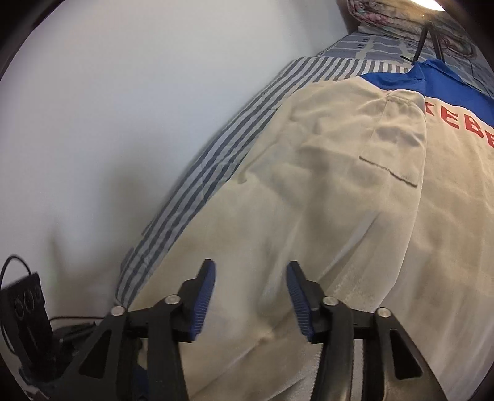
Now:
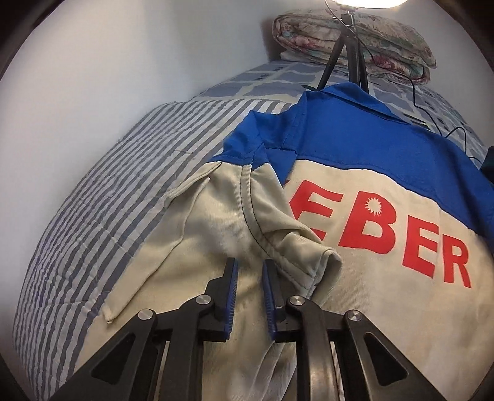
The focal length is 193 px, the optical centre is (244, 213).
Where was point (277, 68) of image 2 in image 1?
[364, 39]
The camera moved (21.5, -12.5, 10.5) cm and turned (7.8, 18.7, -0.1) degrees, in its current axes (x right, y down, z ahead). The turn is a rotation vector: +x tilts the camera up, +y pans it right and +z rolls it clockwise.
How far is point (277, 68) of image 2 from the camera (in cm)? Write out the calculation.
Match in image 1: (364, 39)
Lens distortion: too large to triangulate
Estimated depth ≈ 56.8 cm
